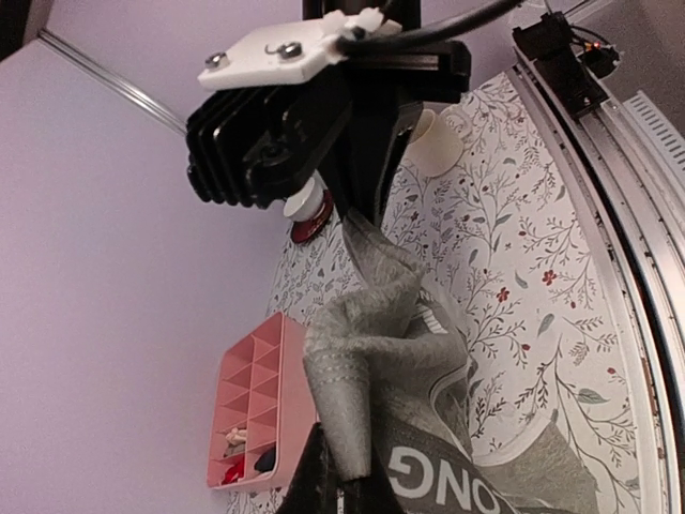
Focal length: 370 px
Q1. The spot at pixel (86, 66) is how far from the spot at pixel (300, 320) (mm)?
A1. 874

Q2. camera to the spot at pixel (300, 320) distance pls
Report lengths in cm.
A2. 74.3

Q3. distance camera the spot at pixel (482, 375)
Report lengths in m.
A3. 0.382

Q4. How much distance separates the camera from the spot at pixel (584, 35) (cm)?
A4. 47.2

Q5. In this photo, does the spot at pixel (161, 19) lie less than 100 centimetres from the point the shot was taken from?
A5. yes

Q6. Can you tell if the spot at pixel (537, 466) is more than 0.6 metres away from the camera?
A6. no

